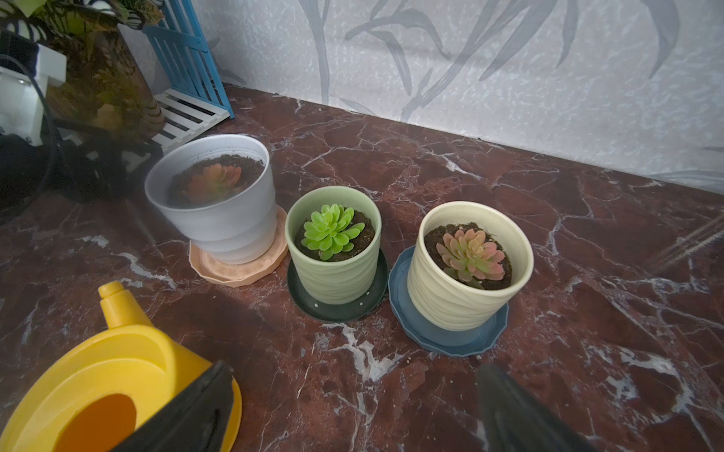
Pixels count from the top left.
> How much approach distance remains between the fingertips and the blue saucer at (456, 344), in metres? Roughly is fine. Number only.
0.14
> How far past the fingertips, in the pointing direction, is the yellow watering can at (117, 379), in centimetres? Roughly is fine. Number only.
4
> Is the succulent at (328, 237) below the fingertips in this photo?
nope
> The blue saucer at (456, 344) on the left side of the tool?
nope
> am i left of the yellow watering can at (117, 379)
nope
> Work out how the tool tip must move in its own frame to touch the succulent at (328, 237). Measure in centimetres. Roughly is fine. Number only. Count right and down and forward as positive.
-3, 4, 17
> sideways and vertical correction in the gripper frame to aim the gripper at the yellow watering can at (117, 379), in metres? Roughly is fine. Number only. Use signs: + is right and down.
-0.15, 0.07
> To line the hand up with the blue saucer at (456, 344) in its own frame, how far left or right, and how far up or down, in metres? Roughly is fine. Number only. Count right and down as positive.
0.11, 0.14
